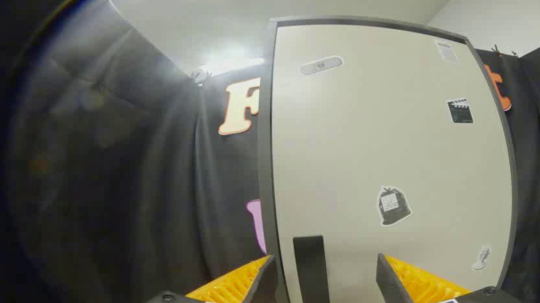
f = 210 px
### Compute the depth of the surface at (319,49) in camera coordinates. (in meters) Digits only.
0.237

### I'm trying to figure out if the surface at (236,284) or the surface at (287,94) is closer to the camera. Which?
surface at (236,284)

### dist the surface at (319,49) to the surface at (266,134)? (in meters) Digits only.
0.145

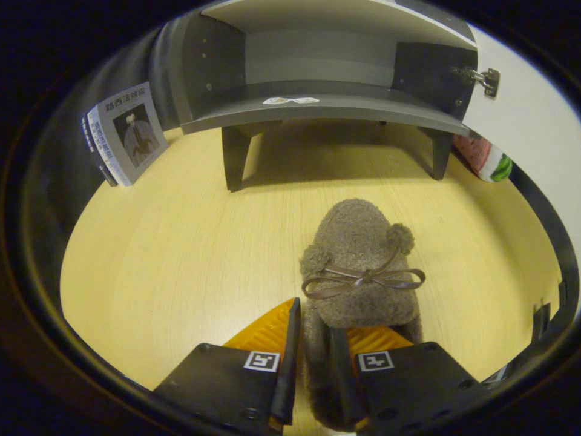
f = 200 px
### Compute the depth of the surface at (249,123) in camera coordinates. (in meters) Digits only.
0.192

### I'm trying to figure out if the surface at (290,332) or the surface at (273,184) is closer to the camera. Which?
surface at (290,332)

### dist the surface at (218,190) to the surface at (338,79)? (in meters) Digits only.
0.403

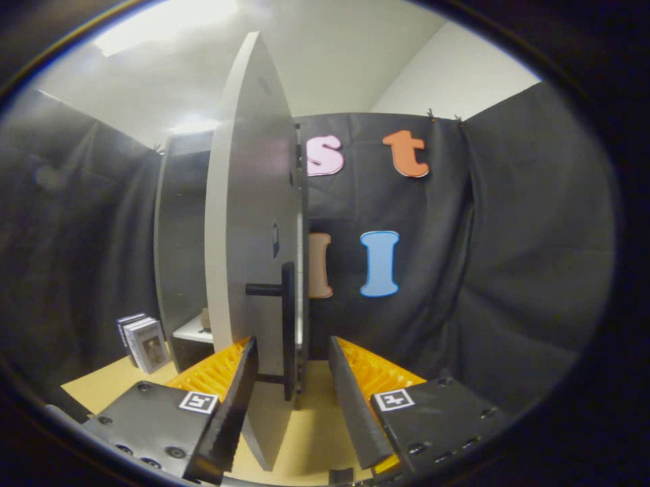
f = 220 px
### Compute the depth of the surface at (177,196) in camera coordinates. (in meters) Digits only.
0.496

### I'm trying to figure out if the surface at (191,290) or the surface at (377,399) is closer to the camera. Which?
surface at (377,399)

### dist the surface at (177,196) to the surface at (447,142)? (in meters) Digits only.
1.063

